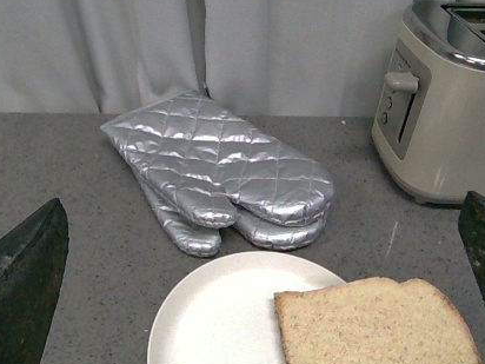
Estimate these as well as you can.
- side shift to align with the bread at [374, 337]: 11.4 cm to the right
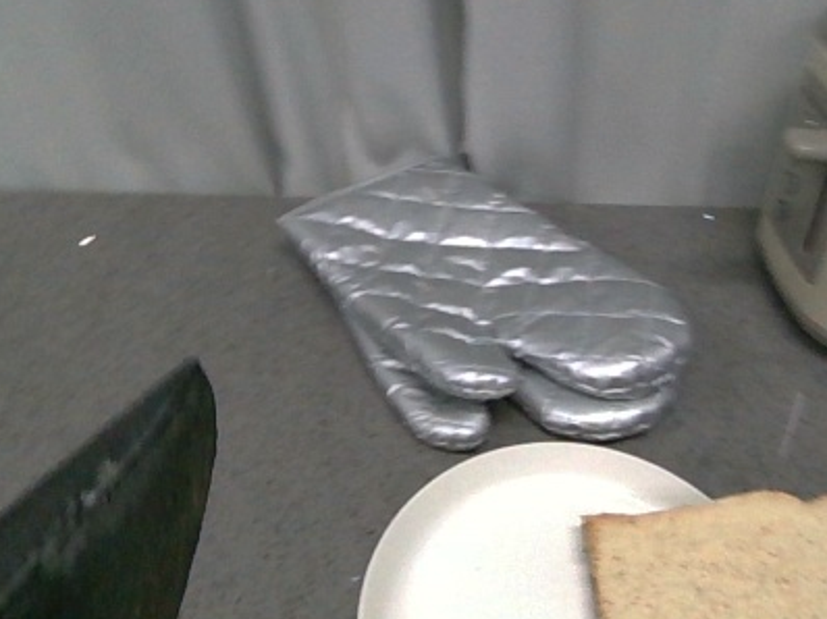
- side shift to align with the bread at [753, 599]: 11.6 cm to the right
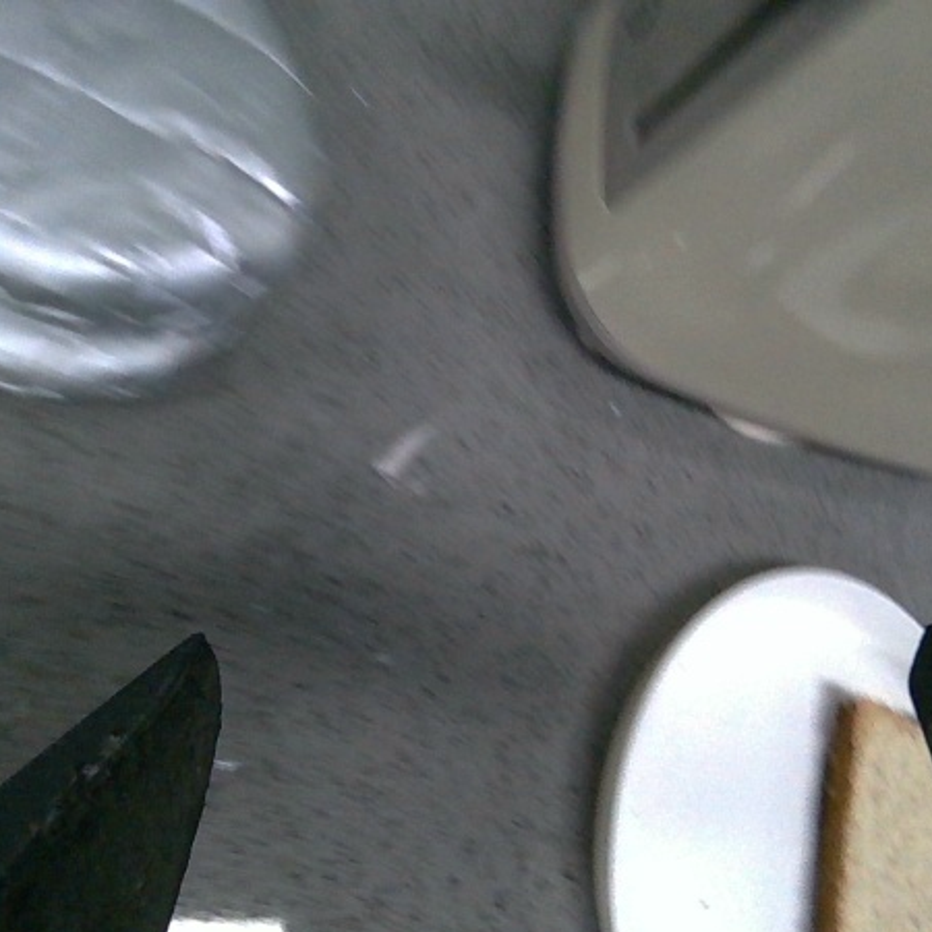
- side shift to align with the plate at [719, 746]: 7.0 cm to the right
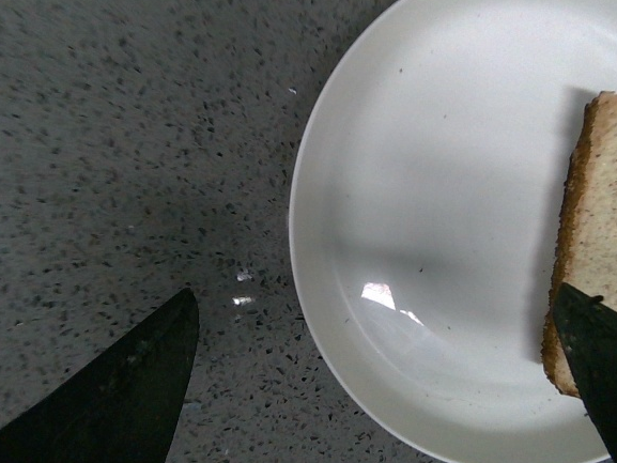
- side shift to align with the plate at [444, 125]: 3.2 cm to the right
